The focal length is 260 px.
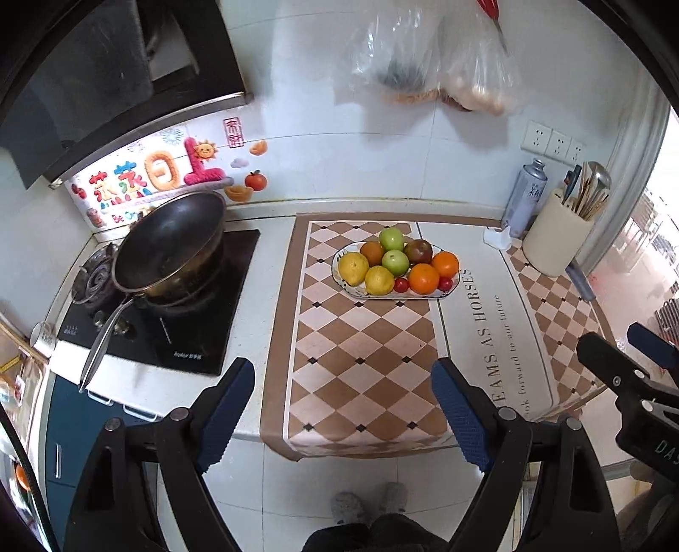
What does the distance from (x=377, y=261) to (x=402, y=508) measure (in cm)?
100.7

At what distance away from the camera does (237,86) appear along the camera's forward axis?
347mm

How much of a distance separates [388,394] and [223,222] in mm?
442

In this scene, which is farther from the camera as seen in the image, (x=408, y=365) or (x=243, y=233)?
(x=243, y=233)

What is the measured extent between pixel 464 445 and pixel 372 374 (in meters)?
0.363

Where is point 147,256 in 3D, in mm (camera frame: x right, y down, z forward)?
(-476, -79, 504)

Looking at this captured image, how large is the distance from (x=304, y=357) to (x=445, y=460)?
955 mm

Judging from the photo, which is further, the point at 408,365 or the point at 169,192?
the point at 169,192

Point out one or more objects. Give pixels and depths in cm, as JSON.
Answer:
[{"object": "spray can", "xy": [524, 198], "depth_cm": 54.0}, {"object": "black wok", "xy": [170, 246], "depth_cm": 54.4}, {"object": "cream utensil holder", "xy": [556, 238], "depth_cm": 47.2}, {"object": "white oval plate", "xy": [453, 285], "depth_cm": 50.3}]

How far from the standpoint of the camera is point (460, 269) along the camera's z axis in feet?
1.853

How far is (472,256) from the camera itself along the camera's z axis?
590 mm

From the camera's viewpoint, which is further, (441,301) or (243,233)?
(243,233)

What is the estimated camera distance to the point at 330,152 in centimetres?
56.1

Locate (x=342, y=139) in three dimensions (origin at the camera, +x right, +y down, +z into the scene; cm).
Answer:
(0.3, -34.5, 53.5)

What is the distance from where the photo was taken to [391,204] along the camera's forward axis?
67.2 cm

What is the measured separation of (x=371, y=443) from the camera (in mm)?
364

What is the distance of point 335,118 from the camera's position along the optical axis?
0.491m

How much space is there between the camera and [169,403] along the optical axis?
0.382 metres
